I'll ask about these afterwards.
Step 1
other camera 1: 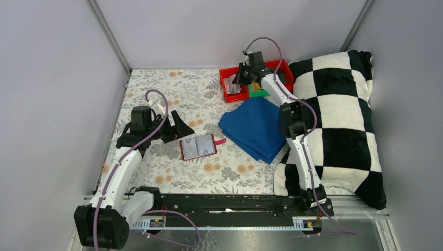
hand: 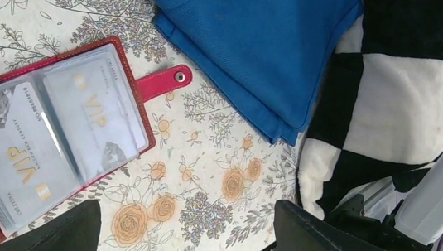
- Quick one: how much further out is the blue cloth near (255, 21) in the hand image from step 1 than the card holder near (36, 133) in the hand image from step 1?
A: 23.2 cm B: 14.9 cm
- B
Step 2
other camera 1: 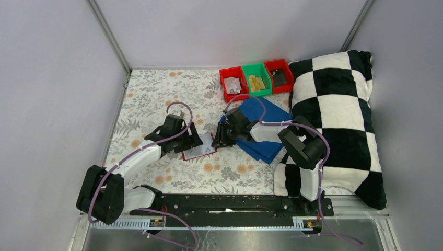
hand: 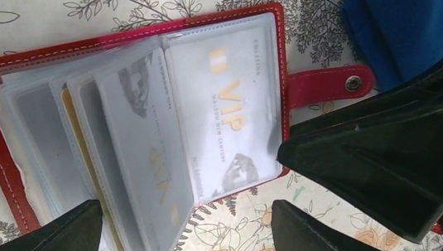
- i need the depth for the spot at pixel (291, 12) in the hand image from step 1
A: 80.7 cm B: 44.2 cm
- B
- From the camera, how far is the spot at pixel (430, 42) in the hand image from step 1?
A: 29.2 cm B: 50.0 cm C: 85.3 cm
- B
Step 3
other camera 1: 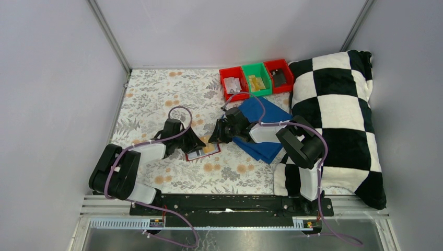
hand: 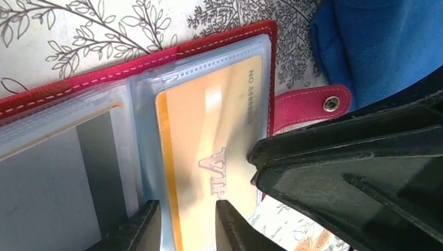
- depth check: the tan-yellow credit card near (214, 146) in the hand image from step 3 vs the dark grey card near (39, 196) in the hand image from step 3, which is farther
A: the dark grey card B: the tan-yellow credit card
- B
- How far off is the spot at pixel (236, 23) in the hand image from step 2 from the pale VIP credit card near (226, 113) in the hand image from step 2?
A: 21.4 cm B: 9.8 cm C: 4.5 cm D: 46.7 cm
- C
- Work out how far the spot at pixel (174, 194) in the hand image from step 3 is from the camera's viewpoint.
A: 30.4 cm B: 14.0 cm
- B
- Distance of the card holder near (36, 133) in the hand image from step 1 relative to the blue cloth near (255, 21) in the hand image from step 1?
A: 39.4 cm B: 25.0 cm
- B
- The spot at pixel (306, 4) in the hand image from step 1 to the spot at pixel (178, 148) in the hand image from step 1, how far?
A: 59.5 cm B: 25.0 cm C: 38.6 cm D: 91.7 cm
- B
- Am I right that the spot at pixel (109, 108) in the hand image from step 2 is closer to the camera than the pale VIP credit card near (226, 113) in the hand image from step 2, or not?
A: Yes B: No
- A
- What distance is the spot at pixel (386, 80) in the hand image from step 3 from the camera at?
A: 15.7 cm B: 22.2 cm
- B
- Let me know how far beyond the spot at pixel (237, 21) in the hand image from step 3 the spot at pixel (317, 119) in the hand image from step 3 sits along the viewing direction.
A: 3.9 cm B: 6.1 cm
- B
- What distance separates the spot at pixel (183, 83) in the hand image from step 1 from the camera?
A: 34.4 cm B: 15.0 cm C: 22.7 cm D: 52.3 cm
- A
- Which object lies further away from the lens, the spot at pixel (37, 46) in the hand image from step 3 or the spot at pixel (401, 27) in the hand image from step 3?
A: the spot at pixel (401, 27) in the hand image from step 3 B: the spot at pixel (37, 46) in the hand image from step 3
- A
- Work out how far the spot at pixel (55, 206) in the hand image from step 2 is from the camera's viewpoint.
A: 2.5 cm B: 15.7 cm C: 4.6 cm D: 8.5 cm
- B
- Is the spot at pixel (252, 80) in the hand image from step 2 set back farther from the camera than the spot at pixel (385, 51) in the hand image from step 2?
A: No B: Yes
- A
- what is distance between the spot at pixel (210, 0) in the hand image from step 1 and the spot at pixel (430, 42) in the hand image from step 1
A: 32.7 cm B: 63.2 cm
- A
